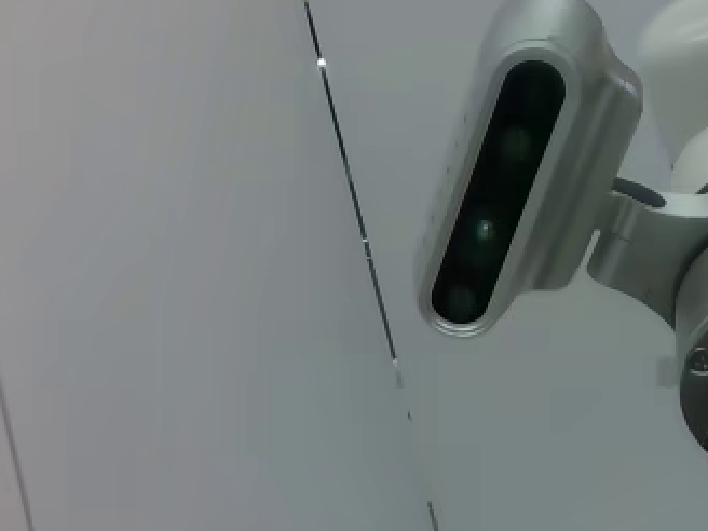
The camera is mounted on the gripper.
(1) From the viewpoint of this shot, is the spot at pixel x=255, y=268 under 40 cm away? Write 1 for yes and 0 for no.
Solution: 0
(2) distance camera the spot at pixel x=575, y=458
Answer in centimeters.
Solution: 90.7
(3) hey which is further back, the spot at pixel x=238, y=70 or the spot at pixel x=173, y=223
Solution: spot at pixel x=238, y=70
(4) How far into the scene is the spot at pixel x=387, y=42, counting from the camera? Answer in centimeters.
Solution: 95.4
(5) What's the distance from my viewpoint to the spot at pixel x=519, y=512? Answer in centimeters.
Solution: 92.4
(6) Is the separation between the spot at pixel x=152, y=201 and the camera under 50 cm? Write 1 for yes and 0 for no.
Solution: 0
